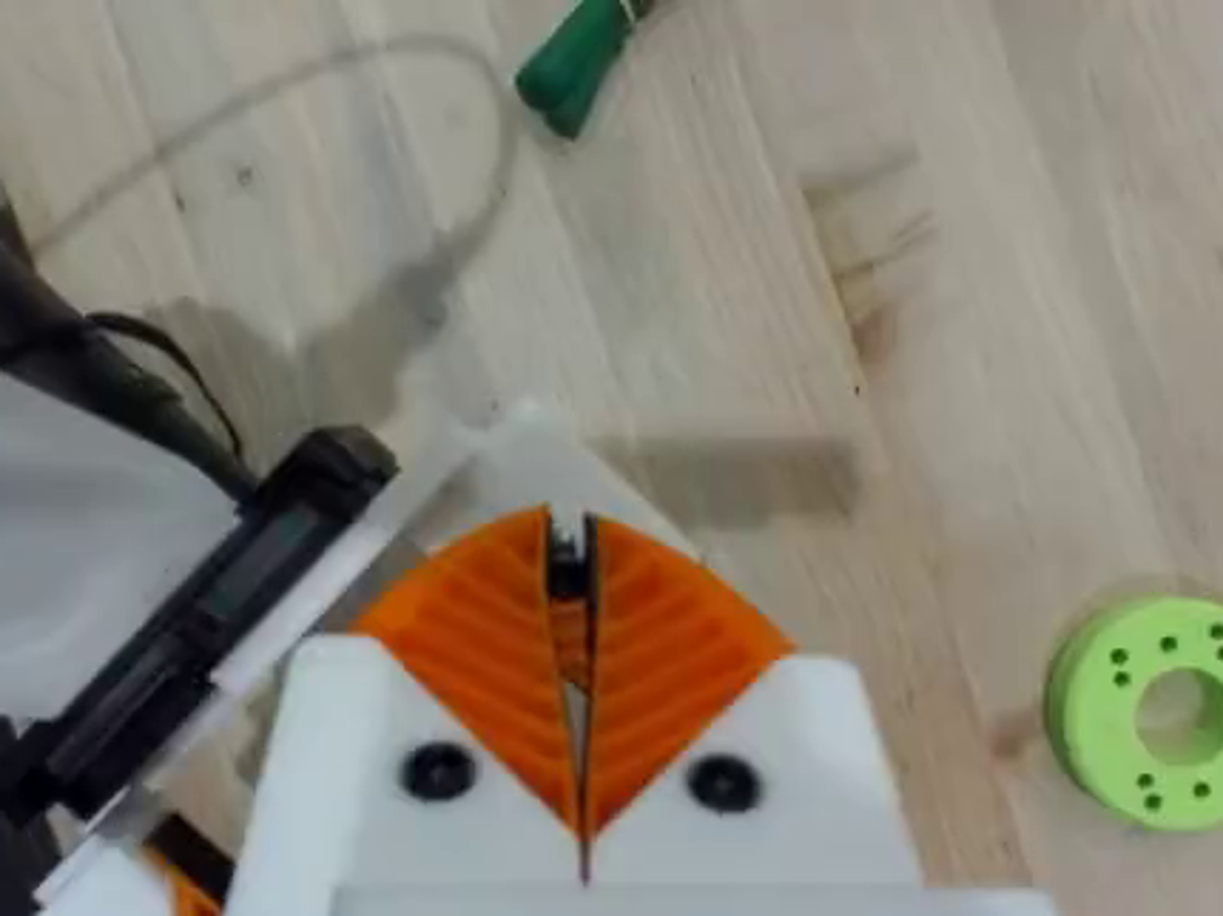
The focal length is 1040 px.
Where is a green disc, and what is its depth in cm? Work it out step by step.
Position in the image: (1181, 780)
Edges: (1170, 598), (1170, 829)
Apparent span = 829 − 598 = 231 px
Physical span ≈ 8.7 cm
Depth = focal length × physical span / apparent span = 1040 × 8.7 / 231 = 39.2 cm
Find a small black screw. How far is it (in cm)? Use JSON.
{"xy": [726, 783], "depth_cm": 13.6}
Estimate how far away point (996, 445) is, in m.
0.41
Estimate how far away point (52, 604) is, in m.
0.19
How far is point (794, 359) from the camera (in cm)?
40.5
